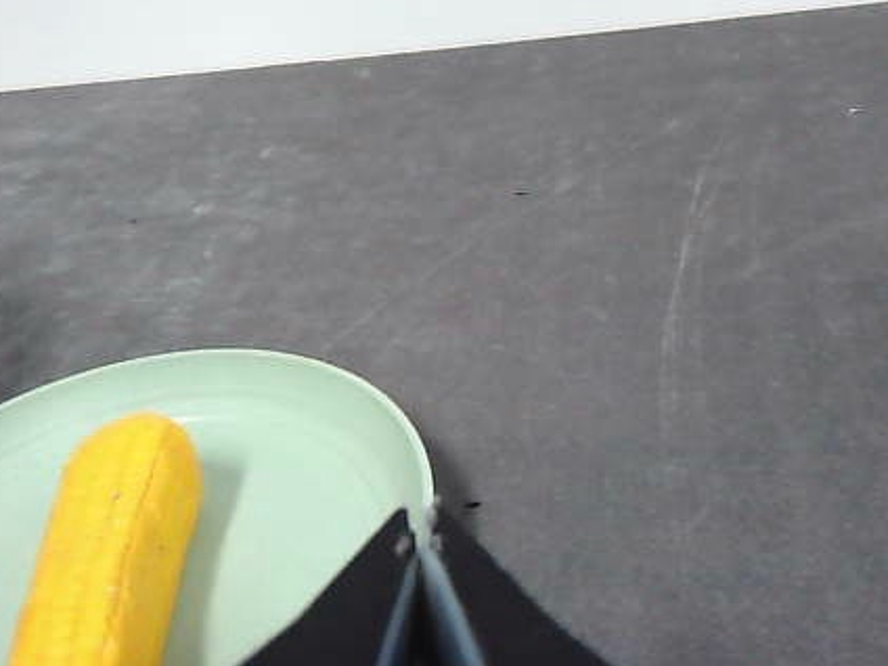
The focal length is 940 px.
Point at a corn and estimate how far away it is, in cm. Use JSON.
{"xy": [91, 639], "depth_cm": 23.6}
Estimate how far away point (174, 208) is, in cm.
55.2
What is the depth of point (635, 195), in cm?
48.4
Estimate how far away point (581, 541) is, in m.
0.292
